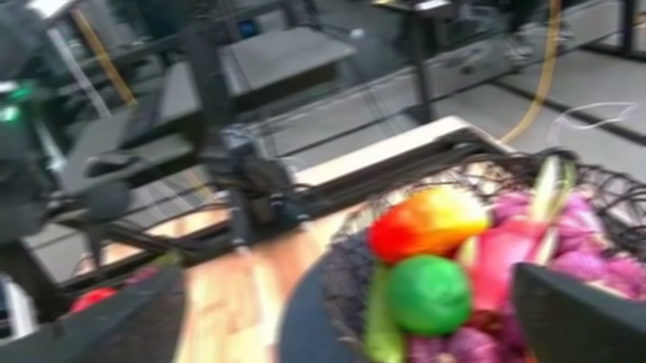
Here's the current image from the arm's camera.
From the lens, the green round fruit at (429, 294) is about 0.340 meters away.
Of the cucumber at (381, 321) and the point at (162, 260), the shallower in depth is the cucumber at (381, 321).
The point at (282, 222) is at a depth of 0.693 meters.
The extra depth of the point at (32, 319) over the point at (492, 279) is 0.250 meters.
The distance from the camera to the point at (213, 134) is 0.627 meters.
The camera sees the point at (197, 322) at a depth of 0.572 meters.
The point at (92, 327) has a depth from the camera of 0.069 meters.
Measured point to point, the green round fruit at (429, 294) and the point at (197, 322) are 0.352 meters apart.
